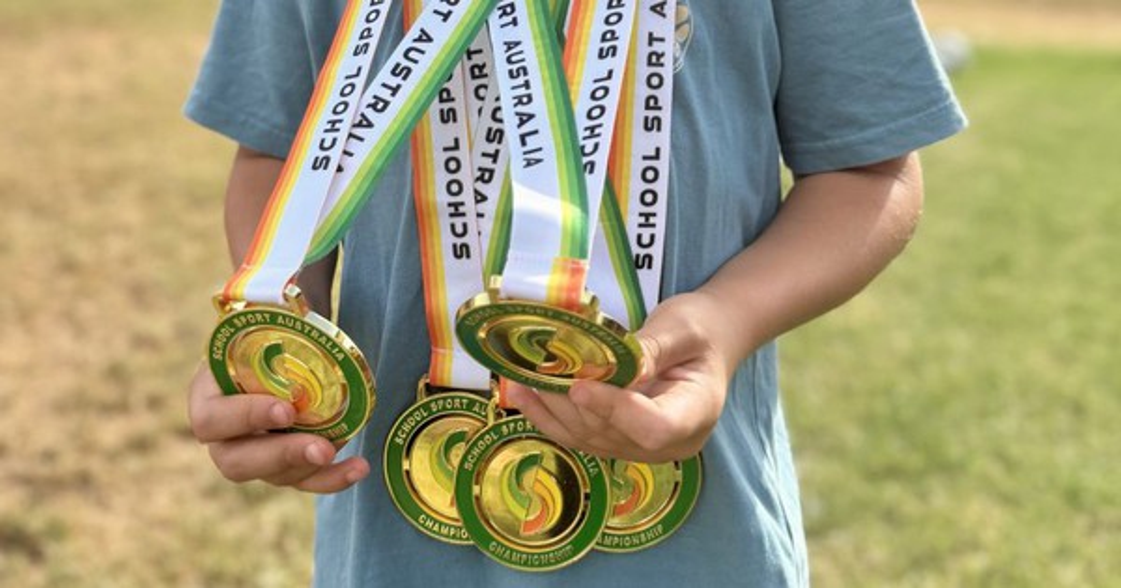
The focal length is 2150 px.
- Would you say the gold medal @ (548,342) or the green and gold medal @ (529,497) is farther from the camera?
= green and gold medal
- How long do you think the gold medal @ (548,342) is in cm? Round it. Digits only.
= 7
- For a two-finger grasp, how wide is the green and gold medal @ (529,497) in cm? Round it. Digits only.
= 7
